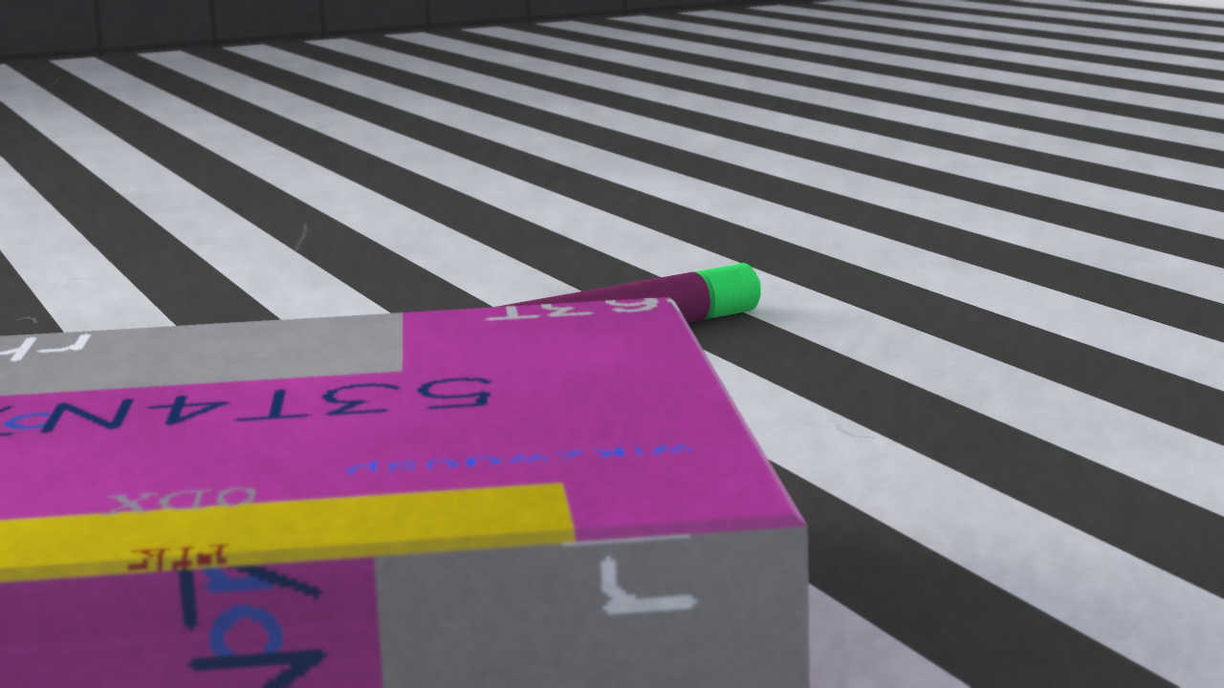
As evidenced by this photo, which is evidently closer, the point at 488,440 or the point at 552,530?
the point at 552,530

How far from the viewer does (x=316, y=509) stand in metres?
0.16

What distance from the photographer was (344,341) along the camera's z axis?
8.33 inches

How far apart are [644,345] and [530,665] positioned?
59mm

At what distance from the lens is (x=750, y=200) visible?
0.43m

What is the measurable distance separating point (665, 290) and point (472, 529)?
17.0 cm

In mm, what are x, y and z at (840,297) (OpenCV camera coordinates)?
(39, -8, 340)

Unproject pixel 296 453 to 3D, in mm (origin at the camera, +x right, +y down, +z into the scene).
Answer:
(-27, 10, 173)

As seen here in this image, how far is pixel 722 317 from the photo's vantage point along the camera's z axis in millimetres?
329

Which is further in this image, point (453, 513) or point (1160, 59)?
point (1160, 59)

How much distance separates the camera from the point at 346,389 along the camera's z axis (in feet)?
0.63

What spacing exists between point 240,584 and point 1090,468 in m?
0.13

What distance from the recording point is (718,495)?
158 millimetres

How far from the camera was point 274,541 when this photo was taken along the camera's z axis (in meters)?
0.15

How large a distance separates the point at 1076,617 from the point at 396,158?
335 mm

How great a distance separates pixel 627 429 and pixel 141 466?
4.2 cm

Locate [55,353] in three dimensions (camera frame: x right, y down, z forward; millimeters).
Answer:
(-59, 1, 211)

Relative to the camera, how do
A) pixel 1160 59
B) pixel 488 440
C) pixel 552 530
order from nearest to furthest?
1. pixel 552 530
2. pixel 488 440
3. pixel 1160 59

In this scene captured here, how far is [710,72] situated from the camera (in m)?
0.67

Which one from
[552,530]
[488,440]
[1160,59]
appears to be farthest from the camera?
[1160,59]

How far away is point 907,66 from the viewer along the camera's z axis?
2.177 ft

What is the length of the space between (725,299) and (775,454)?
0.07 m

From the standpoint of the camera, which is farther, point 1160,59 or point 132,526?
point 1160,59
